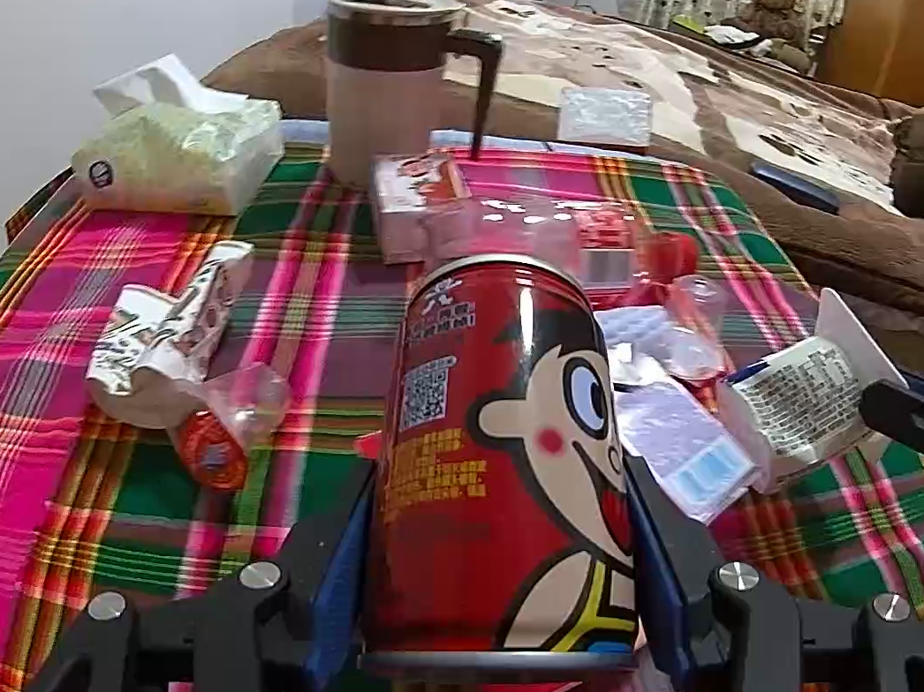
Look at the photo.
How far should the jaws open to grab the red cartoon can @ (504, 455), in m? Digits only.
0.044
